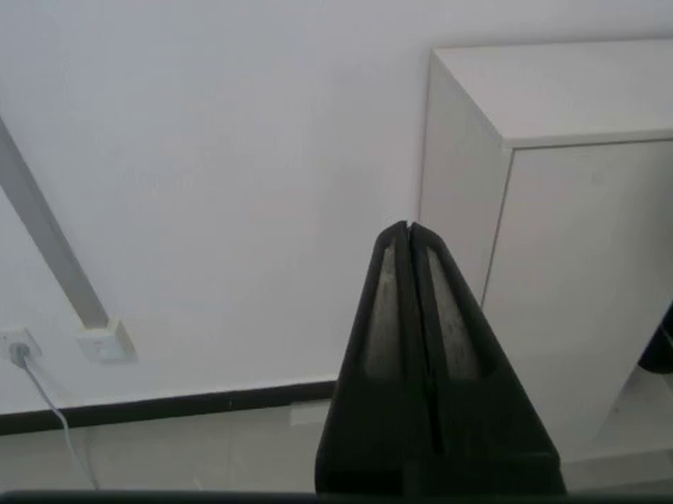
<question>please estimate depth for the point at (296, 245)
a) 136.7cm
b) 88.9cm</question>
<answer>b</answer>
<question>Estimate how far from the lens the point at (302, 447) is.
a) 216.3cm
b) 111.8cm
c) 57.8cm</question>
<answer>b</answer>
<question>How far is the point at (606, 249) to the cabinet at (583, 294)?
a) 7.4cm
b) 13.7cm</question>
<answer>a</answer>
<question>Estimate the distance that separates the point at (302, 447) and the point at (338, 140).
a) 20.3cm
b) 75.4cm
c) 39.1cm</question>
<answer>b</answer>
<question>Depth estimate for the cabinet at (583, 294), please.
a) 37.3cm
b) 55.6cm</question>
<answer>b</answer>
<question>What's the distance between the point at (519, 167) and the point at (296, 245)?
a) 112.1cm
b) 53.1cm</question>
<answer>b</answer>
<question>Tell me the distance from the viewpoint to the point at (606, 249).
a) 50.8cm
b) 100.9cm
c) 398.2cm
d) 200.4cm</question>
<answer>a</answer>
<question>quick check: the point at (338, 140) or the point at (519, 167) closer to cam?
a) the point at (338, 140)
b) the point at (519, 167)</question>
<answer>b</answer>
